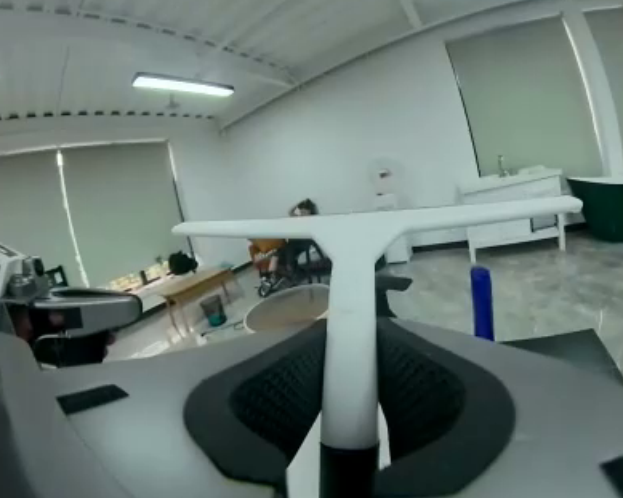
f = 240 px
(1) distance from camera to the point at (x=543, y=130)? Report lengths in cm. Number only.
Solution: 162.0
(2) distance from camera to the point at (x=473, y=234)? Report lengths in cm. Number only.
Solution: 202.3
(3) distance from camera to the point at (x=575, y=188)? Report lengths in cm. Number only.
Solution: 139.5
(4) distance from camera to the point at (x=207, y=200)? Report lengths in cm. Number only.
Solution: 393.3
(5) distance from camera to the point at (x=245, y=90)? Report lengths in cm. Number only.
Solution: 310.9
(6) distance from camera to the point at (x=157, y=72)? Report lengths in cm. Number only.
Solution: 207.2
